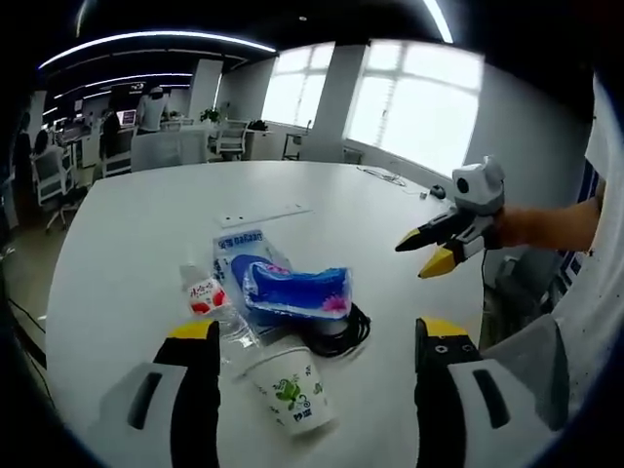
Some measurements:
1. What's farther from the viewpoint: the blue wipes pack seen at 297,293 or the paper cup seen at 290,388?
blue wipes pack
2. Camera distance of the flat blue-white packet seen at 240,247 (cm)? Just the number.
36.0
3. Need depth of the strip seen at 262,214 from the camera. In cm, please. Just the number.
52.5
